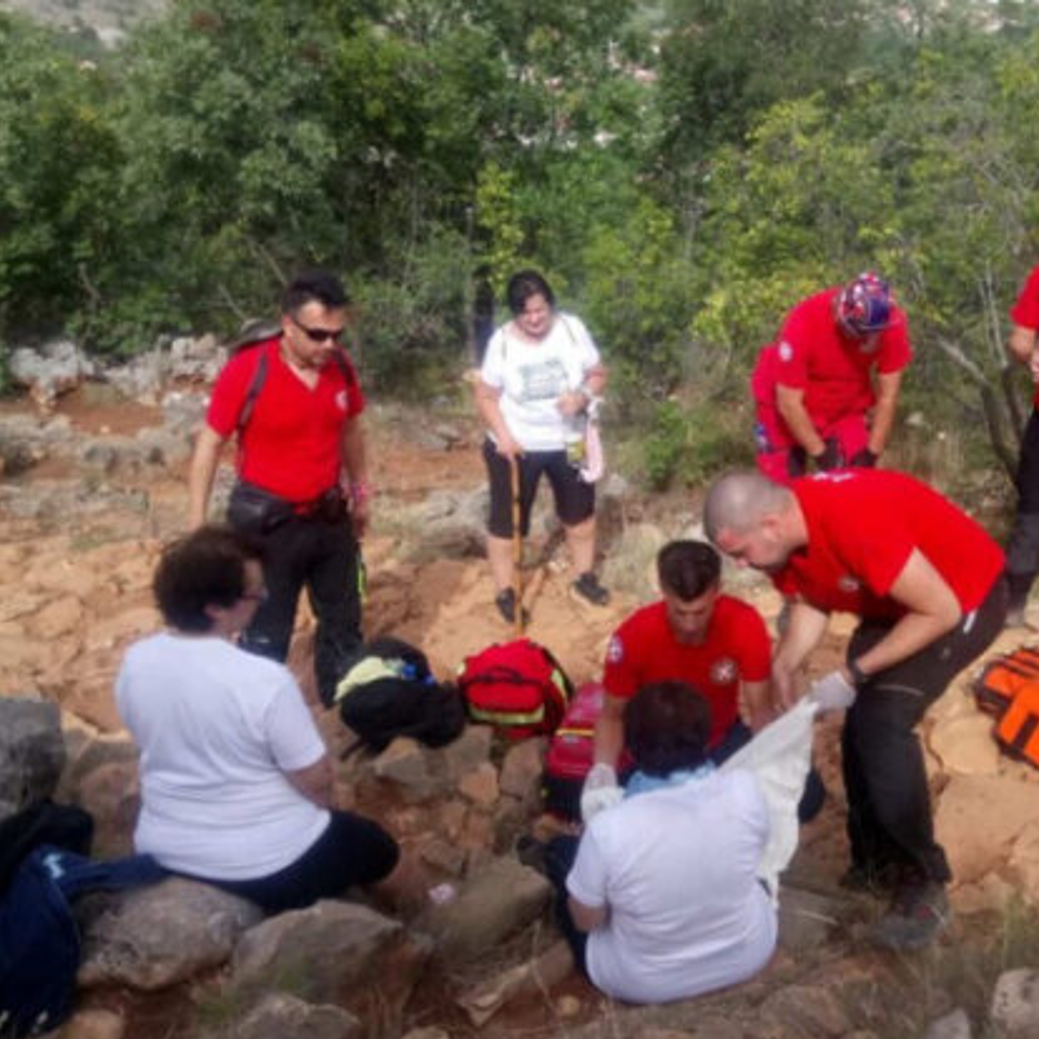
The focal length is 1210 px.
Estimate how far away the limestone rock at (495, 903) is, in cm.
321.1
